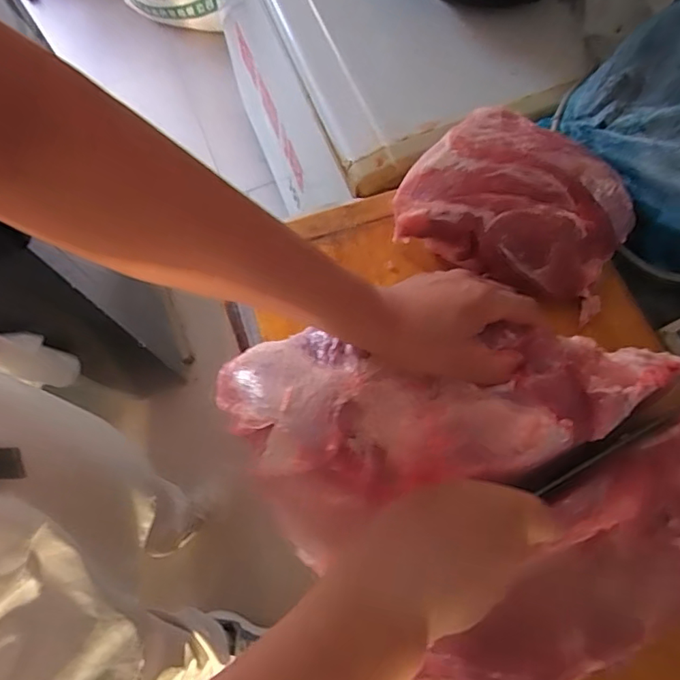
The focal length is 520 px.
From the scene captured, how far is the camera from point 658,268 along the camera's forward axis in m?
0.516

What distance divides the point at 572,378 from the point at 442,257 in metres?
0.176

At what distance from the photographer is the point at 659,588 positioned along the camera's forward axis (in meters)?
0.368

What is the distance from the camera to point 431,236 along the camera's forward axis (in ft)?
1.641

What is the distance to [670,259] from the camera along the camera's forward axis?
1.655 ft

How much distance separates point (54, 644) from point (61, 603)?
3.9 cm

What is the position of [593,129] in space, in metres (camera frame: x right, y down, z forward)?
(0.260, -0.216, 0.533)

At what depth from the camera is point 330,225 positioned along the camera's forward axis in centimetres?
55.5

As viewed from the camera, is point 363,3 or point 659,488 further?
point 363,3

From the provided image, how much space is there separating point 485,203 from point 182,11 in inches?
72.41

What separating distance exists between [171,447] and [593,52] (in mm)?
1264

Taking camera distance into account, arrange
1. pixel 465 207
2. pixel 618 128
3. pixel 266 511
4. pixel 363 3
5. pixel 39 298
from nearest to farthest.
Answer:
pixel 465 207
pixel 618 128
pixel 363 3
pixel 39 298
pixel 266 511

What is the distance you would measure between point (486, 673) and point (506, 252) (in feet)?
1.091

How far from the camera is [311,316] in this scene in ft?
1.182

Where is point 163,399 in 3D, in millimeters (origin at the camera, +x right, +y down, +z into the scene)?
(-507, 172, 1496)

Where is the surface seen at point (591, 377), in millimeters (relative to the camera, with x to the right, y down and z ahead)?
(199, 30, 410)

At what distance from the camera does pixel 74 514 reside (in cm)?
60.5

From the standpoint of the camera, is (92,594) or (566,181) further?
(92,594)

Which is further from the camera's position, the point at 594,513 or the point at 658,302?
the point at 658,302

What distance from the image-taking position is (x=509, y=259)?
1.546 feet

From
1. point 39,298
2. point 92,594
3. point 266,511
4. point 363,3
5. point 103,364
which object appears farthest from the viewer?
point 266,511

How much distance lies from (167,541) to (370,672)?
915 mm

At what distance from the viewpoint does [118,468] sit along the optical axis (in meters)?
0.732
